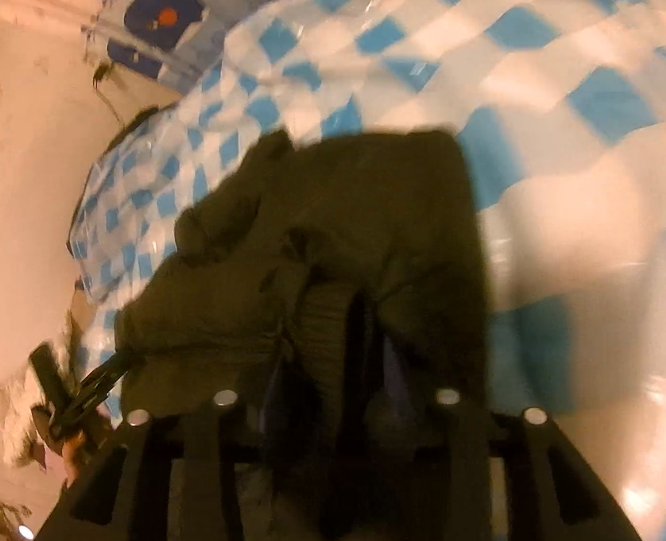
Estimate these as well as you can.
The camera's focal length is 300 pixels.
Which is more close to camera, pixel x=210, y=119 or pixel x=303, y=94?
pixel x=303, y=94

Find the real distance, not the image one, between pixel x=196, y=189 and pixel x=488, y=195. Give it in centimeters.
approximately 53.4cm

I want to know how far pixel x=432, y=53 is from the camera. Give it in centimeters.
approximately 19.6cm

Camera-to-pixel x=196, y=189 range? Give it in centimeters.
approximately 52.6cm

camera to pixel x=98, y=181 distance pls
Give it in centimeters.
approximately 63.0cm

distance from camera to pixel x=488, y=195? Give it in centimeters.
approximately 14.2cm

